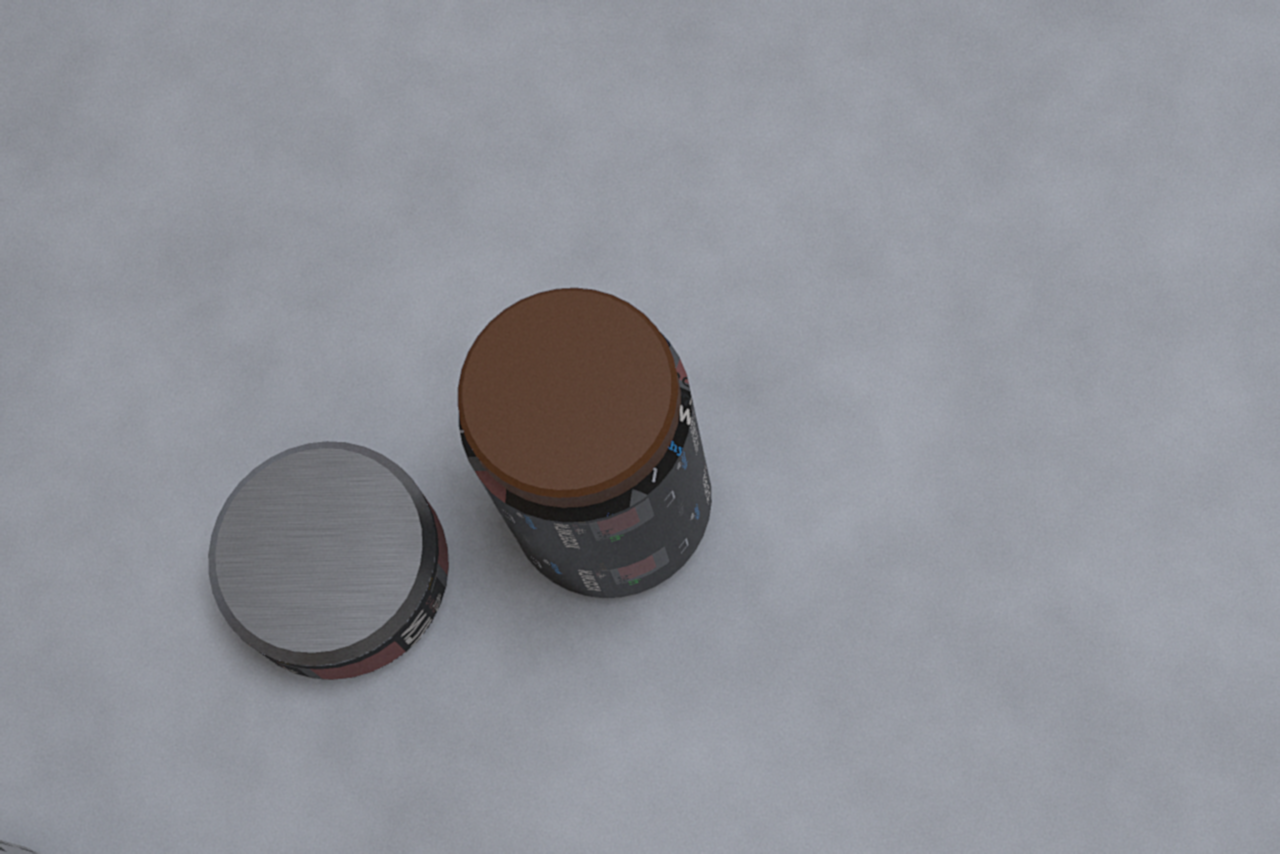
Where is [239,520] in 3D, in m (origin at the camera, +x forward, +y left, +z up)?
(0.722, 0.147, -0.034)

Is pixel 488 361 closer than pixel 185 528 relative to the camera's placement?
Yes

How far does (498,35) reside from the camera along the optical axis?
81.5 cm

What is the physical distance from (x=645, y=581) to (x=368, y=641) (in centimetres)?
10.2

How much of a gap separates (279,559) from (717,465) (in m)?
0.168

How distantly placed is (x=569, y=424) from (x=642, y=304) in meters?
0.162

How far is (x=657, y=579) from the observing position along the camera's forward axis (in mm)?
722

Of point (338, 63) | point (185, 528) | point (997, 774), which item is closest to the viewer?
point (997, 774)

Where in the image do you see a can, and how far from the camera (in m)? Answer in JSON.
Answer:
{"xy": [328, 560], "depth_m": 0.714}

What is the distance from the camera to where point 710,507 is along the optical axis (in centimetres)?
73.4

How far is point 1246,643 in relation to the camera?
0.708 metres

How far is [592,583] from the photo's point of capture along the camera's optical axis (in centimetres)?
70.8

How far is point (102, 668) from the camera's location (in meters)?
0.746

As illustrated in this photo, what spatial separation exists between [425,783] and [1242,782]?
11.53 inches

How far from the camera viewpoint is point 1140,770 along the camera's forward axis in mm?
697

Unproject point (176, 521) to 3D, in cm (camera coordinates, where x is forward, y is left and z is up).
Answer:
(76.2, 18.0, -3.7)

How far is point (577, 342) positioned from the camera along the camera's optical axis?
627 mm

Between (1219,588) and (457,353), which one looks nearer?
(1219,588)
